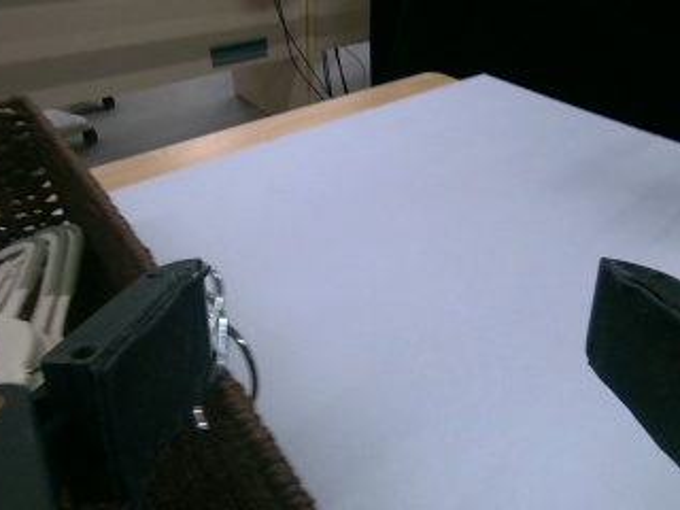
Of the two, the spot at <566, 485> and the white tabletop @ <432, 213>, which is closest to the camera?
The spot at <566, 485> is closest.
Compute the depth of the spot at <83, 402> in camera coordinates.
The depth is 6.1 centimeters.
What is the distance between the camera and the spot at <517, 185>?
It's roughly 45.6 centimeters from the lens.
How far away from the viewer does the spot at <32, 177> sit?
Estimated at 33.1 centimeters.
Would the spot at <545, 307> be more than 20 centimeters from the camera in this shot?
yes
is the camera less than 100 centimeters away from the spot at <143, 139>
no
